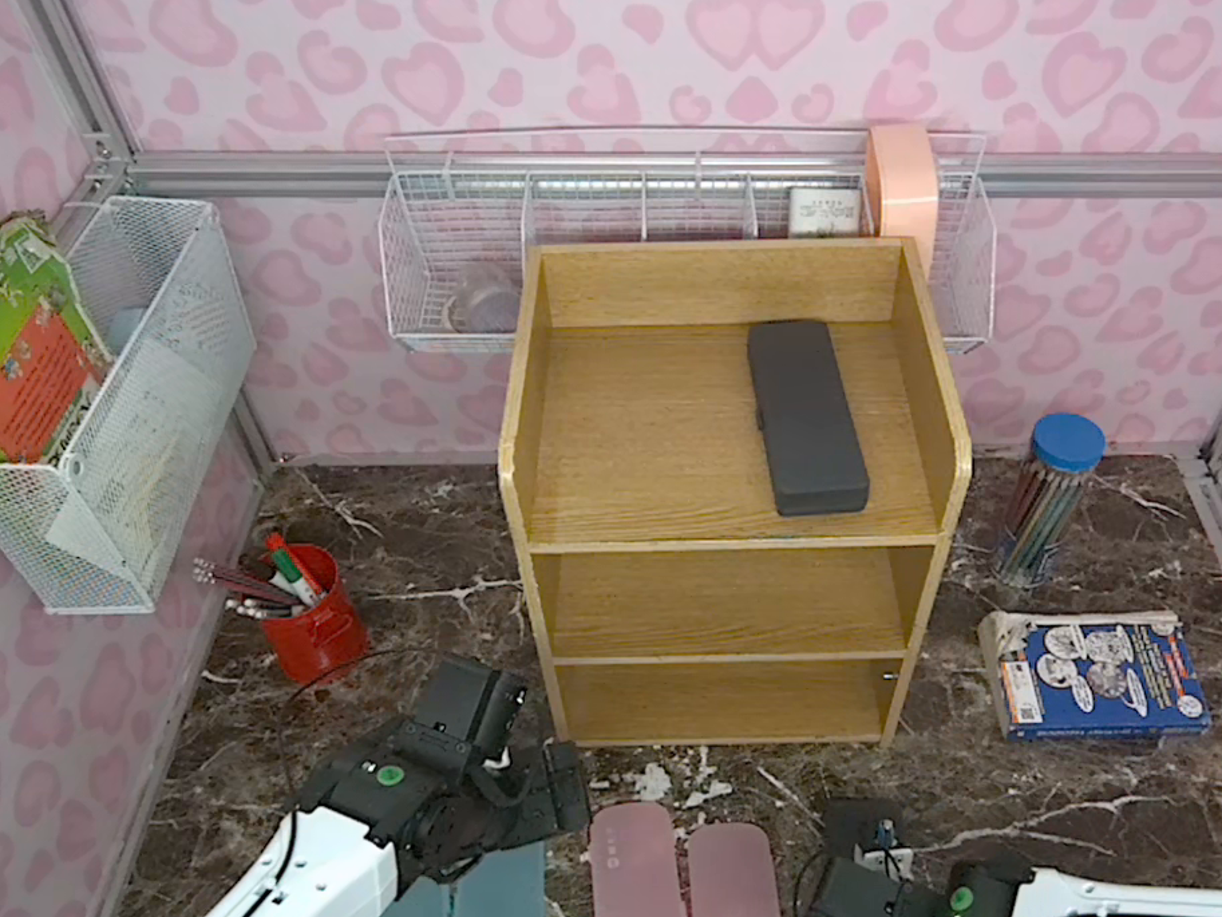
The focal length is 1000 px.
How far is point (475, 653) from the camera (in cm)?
105.9
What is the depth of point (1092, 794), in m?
0.95
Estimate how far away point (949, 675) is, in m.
1.03
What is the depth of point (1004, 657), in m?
1.01
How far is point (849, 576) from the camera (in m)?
0.90
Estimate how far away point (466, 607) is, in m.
1.10
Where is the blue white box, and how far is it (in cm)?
(1051, 674), 100.1 cm
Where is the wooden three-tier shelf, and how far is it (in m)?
(680, 608), 0.886 m
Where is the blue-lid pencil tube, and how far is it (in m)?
(1068, 447), 0.964 m
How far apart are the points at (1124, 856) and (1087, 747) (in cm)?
11.1
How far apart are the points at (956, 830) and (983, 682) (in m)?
0.17
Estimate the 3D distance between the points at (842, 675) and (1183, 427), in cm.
60.0
